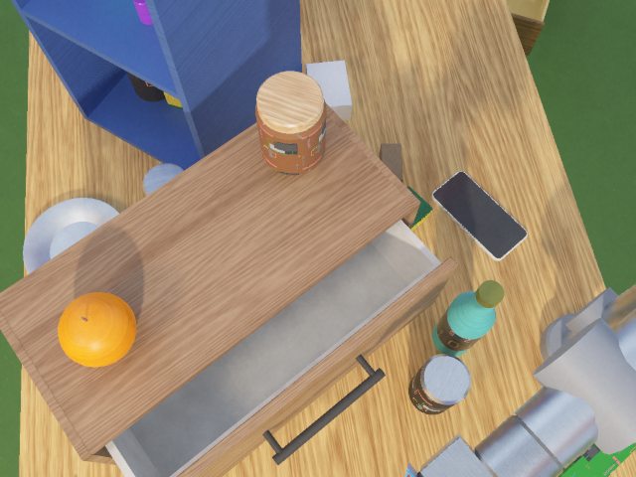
The width of the jar at (291,122) is three inches.
The bottle appears at a camera distance of thirty-one inches.
